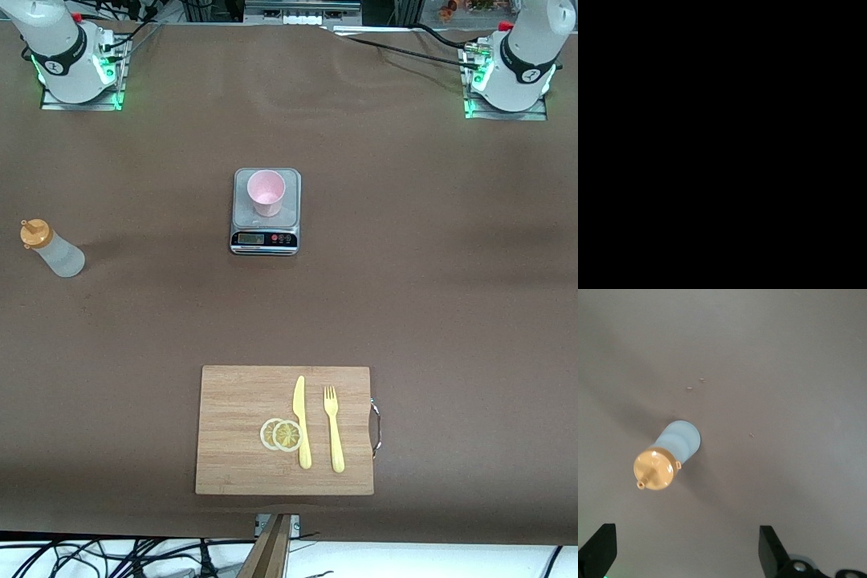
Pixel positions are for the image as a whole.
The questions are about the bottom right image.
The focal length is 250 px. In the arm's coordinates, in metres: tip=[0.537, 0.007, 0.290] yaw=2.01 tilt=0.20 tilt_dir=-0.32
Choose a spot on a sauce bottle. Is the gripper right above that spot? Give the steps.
Sauce bottle: pixel (668, 455)
Where the gripper would land: (720, 432)
Gap right in the picture ≈ -0.054 m
Gap up in the picture ≈ 0.005 m (measured parallel to the ground, though from here the point appears below the landing spot)
Picture right, in the arm's axes = (cos(yaw), sin(yaw)) = (cos(2.01), sin(2.01)) = (-0.425, 0.905)
Picture up, in the arm's axes = (-sin(yaw), cos(yaw)) = (-0.905, -0.425)
Move = gap right · picture right + gap up · picture up = -0.054 · (-0.425, 0.905) + 0.005 · (-0.905, -0.425) = (0.018, -0.051) m
Goal = tip + move = (0.537, 0.007) + (0.018, -0.051) = (0.555, -0.044) m
Length of the move = √(0.018² + (-0.051)²) = 0.054 m
Lined up (within 0.02 m)? 0.054 ≥ 0.02, so no
